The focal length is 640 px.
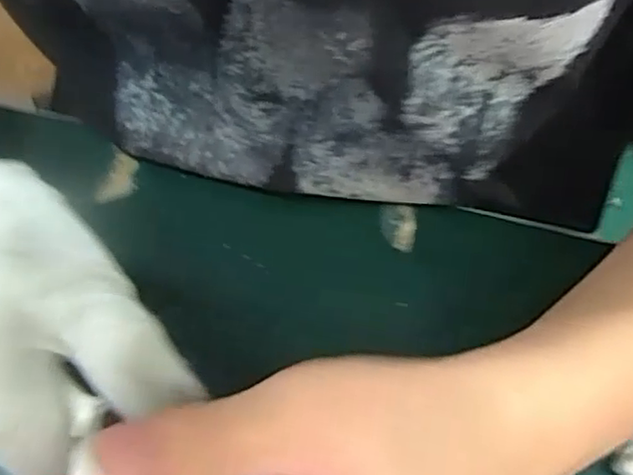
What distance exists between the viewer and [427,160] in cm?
32.5

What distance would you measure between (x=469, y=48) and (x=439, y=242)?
0.371 ft

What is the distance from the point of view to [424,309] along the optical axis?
0.320 meters

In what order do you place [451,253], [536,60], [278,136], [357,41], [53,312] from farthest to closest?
1. [451,253]
2. [278,136]
3. [536,60]
4. [357,41]
5. [53,312]

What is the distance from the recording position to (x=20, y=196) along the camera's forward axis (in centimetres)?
19.1

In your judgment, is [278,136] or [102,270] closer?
[102,270]

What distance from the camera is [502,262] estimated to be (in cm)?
33.3

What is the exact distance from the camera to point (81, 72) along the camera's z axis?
328mm

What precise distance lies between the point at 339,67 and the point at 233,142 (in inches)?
2.59

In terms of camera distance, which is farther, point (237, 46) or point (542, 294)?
point (542, 294)

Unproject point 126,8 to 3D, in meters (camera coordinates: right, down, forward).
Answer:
(-0.081, -0.097, 0.259)

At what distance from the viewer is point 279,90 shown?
28.5cm

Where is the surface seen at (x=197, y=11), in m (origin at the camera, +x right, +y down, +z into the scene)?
(-0.048, -0.092, 0.252)

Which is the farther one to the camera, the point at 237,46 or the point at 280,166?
the point at 280,166

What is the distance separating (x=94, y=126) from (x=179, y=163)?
61 mm

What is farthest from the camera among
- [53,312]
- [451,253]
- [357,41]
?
[451,253]

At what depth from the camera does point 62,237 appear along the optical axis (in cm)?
19.0

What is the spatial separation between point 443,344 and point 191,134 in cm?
15.6

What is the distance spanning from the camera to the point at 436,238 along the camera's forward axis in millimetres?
336

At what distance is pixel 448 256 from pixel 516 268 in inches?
1.21

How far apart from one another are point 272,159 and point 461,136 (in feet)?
0.285

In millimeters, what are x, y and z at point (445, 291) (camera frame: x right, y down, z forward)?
(59, 25, 325)

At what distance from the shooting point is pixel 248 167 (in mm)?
318
